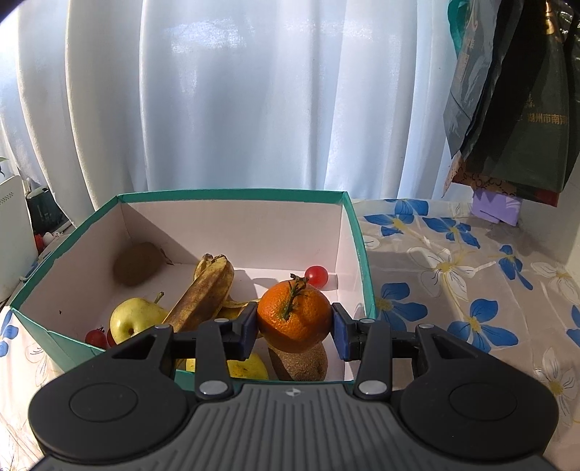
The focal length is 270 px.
- point <113, 387> distance from viewpoint (mm): 47
- estimated depth of point <114, 357> (mm): 62
- shallower of point <439, 43> and point <307, 347>: point <307, 347>
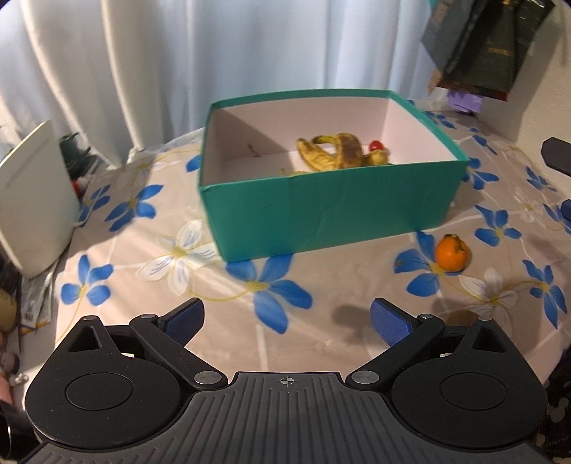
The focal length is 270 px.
- point <394, 129> distance from viewpoint (mm): 388
- estimated depth of point <142, 76> (mm): 387
- shallower of point <94, 94> and point <469, 423>: point <469, 423>
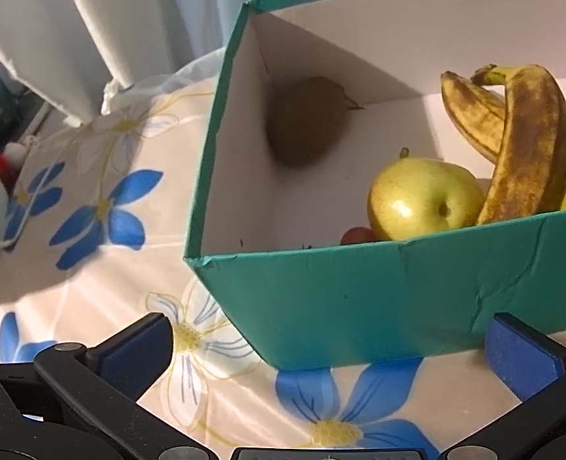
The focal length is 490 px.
- point <19, 18> distance from viewpoint (mm): 423
- estimated depth of point <94, 91> (mm): 518
- shallower of point <394, 125> and point <347, 0>: point <347, 0>
